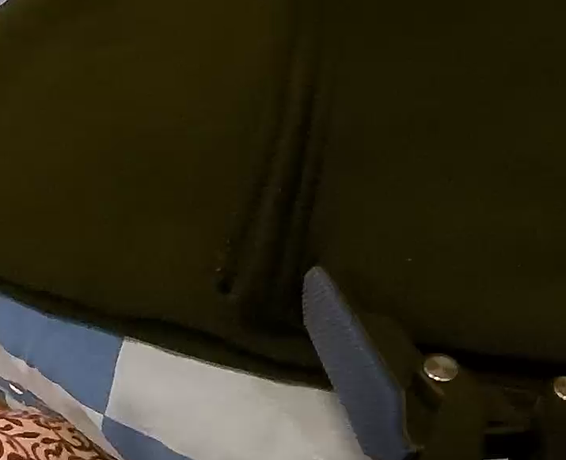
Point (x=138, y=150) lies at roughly 19 cm from the camera.
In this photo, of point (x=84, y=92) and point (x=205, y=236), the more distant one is point (x=84, y=92).
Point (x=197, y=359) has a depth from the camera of 17 cm.
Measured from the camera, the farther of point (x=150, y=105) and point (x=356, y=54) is point (x=150, y=105).
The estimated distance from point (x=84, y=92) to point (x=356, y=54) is 14 cm.
